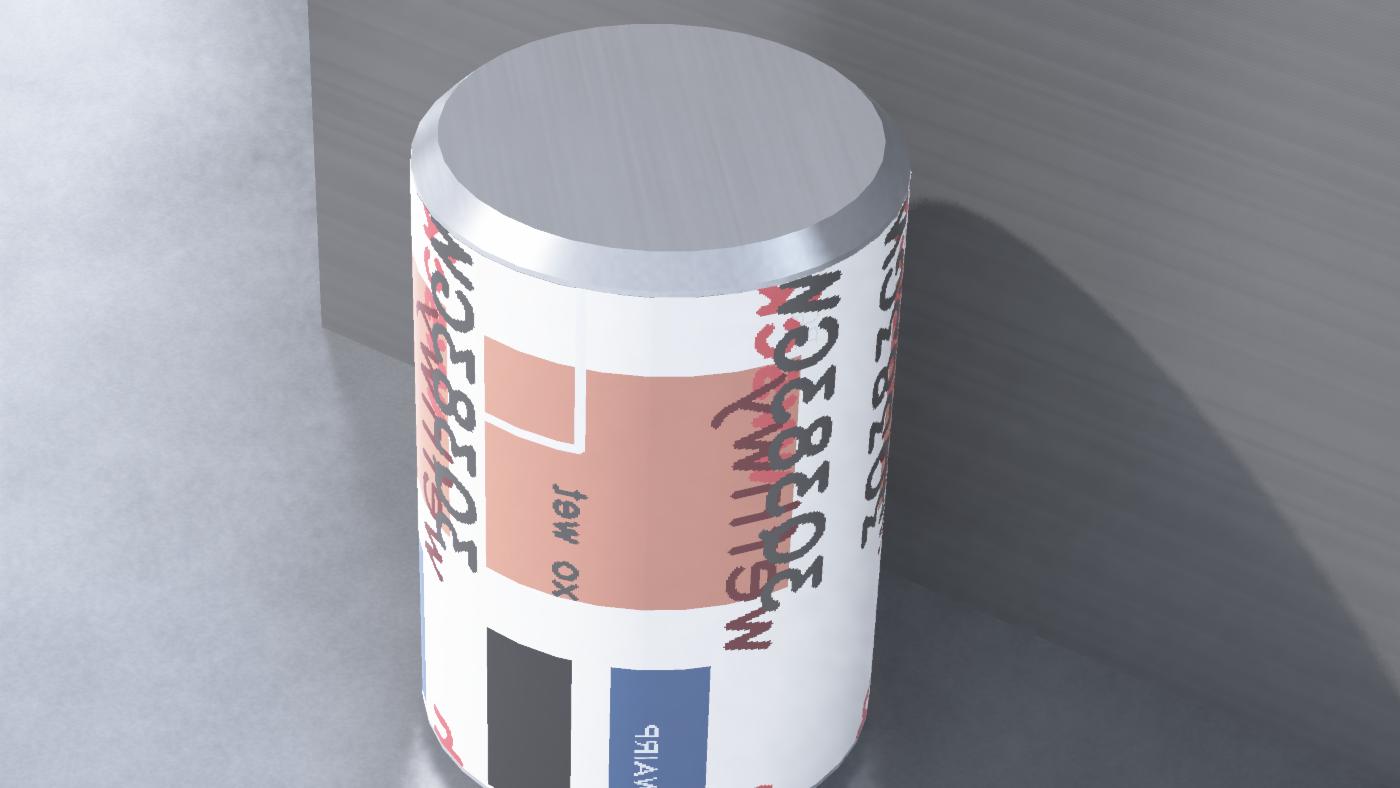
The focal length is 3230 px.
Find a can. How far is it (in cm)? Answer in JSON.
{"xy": [653, 408], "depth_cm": 45.9}
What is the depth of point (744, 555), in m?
0.48
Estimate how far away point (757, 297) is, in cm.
45.1
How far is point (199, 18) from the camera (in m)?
0.73
